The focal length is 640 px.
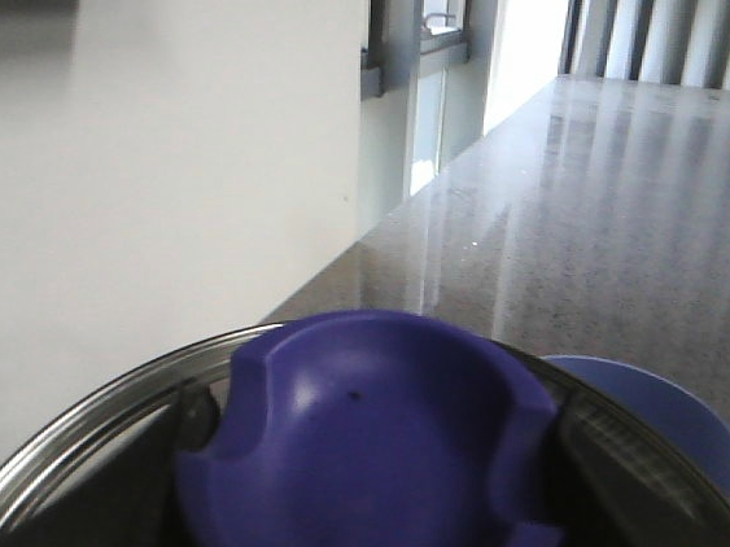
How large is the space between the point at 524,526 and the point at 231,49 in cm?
43.2

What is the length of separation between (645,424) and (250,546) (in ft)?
0.408

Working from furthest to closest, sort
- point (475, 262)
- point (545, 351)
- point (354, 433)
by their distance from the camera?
point (475, 262) > point (545, 351) > point (354, 433)

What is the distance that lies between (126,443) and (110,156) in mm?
322

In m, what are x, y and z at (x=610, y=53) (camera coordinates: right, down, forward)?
(0.774, -0.695, 2.010)

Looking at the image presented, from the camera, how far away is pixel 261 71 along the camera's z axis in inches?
19.53

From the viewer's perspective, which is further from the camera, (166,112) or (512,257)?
(512,257)

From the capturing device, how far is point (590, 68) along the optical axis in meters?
2.051

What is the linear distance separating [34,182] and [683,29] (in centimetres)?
206.5

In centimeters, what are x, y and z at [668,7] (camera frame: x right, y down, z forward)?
(91.2, -80.1, 191.0)

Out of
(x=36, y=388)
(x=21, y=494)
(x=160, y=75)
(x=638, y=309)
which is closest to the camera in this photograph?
(x=21, y=494)

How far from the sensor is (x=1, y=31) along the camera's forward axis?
0.973 feet

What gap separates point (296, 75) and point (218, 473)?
1.625 ft

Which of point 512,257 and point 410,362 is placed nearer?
point 410,362

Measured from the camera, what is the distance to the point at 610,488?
0.089 metres

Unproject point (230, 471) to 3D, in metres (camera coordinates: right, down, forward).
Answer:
(-0.020, 0.029, 0.096)

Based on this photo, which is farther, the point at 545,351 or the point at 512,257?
the point at 512,257

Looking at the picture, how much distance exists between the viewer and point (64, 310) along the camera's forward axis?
37.1 centimetres

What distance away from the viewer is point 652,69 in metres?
1.983

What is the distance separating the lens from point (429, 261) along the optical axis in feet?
2.409

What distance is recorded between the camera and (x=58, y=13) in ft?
1.054

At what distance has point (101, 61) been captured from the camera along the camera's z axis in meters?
0.353

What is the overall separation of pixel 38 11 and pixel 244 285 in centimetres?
28.1
